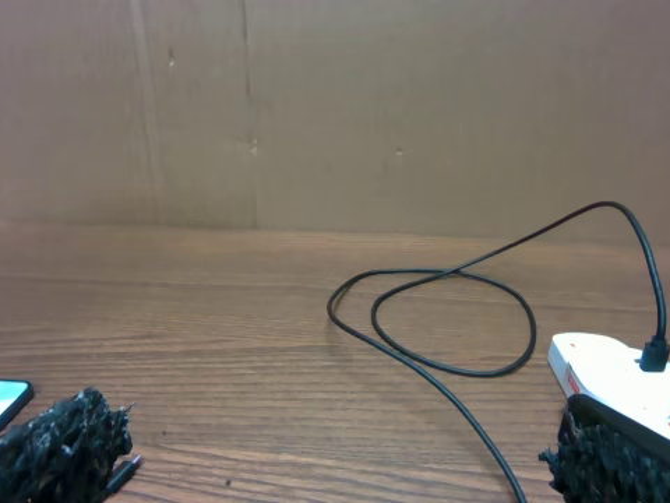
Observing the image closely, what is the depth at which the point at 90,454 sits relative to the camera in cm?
8.4

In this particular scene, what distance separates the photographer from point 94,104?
0.597m

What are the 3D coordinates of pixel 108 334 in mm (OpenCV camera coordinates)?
(-212, 78, 427)

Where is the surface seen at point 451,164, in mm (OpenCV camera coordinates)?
(151, -112, 582)

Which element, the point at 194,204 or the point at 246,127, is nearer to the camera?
the point at 246,127

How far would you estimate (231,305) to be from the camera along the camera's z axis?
0.470 metres

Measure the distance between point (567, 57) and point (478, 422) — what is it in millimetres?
426

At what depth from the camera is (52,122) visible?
61.3 centimetres

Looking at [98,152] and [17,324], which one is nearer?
[17,324]

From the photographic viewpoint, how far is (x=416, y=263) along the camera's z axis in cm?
55.2

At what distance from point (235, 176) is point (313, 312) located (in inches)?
10.10

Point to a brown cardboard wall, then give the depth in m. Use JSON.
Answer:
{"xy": [318, 112], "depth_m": 0.572}

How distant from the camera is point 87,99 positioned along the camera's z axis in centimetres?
59.5

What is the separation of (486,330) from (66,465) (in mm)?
402

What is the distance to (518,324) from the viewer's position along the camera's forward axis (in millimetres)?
436

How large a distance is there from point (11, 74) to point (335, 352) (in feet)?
1.845

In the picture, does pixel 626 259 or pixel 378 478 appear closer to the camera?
pixel 378 478

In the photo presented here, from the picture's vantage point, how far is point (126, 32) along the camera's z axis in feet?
1.818
